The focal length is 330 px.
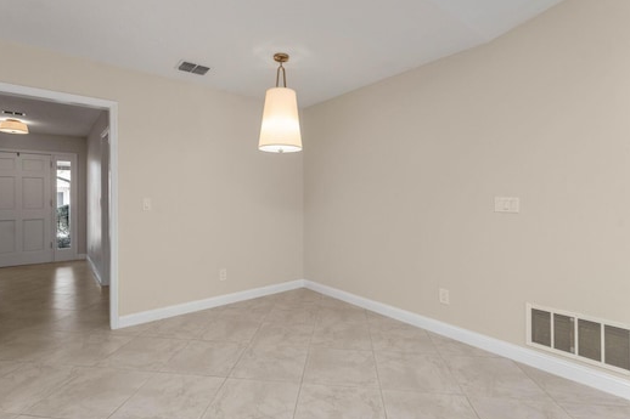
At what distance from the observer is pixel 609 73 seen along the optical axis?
2.07 metres

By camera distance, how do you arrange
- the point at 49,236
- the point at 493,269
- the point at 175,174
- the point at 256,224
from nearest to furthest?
the point at 493,269
the point at 175,174
the point at 256,224
the point at 49,236

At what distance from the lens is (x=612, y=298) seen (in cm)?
213

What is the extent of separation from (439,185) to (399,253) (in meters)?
0.80

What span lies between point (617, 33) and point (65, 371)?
420cm

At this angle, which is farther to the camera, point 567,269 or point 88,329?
point 88,329

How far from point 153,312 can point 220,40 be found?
264 centimetres

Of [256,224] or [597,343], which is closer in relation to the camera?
[597,343]

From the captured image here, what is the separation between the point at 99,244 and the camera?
16.7 feet

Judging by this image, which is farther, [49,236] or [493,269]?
[49,236]

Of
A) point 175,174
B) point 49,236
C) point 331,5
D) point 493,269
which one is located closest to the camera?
point 331,5

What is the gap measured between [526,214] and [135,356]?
313 cm

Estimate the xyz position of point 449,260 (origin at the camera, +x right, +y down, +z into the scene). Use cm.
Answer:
(117, 44, 299)

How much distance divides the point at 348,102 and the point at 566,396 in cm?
319

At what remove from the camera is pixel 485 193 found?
2724 mm

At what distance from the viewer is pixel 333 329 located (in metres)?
3.15

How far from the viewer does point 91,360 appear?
8.18 ft

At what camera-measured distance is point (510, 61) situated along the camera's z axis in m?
2.54

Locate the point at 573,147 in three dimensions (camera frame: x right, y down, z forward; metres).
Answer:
(1.69, -0.41, 2.24)

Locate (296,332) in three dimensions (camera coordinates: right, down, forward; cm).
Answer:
(-18, 112, 309)

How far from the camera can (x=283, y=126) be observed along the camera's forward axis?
2599mm

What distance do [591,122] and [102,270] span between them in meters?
5.59

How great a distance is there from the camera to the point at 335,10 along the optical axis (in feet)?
7.25
